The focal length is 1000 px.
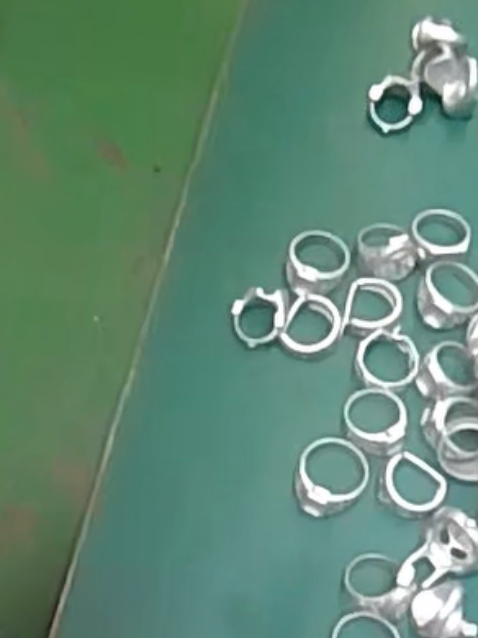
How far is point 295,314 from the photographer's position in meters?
0.39

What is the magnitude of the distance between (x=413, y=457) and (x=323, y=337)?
5.7 cm

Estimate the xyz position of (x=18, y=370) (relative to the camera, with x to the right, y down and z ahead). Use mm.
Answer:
(-245, 58, 1113)

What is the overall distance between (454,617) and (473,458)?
0.06 metres

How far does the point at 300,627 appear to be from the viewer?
0.34 meters

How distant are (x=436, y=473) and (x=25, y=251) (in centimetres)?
91.4

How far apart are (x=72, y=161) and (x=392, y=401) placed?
973mm

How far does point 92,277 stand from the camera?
3.914 feet

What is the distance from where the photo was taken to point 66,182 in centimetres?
126.1

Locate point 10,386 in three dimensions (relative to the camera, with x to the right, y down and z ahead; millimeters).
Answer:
(-252, 76, 1101)

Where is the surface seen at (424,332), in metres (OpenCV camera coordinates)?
(0.071, 0.006, 0.383)

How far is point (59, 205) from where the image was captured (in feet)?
4.06

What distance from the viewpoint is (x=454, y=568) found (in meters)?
0.34

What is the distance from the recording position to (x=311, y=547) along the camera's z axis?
13.88 inches

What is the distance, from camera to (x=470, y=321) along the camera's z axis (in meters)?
0.37

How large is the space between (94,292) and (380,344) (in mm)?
835

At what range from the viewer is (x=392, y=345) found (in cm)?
37.9

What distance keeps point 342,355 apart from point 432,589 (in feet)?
0.31
